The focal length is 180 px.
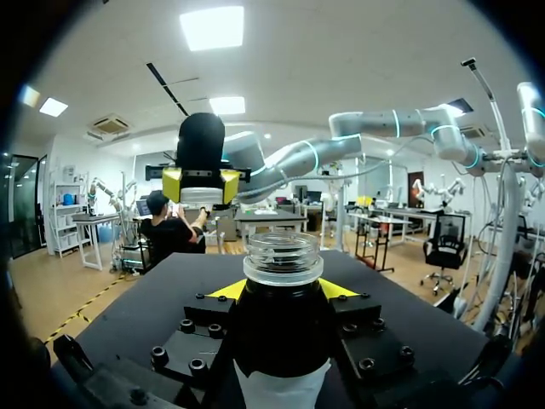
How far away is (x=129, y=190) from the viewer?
2764 mm

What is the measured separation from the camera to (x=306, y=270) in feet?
0.29

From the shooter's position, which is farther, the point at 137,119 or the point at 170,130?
the point at 170,130

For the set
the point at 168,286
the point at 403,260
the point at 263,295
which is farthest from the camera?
the point at 403,260

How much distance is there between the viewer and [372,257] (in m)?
2.75

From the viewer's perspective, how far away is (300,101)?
2593 millimetres

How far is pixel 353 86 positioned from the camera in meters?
1.96

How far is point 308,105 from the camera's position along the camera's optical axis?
2.70m

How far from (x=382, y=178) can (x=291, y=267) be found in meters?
5.63

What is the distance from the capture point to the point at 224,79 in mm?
1876

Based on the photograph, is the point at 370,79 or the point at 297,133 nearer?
the point at 370,79

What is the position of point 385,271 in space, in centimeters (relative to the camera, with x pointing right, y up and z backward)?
(174.0, -99.5, -246.0)

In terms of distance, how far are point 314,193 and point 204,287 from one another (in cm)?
449.2

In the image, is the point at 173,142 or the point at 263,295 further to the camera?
the point at 173,142

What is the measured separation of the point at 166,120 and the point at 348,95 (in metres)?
3.39

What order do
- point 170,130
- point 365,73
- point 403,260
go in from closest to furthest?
point 365,73
point 403,260
point 170,130

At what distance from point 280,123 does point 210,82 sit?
184.7cm

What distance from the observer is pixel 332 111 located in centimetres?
286.2

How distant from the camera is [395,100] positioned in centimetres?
206.7

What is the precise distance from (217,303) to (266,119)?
148.82 inches

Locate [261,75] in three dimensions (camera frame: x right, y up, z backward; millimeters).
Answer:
(-229, 1756, -1861)

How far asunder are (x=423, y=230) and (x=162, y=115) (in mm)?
7656

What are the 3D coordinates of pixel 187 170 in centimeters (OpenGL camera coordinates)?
(-12.0, 5.2, -21.4)
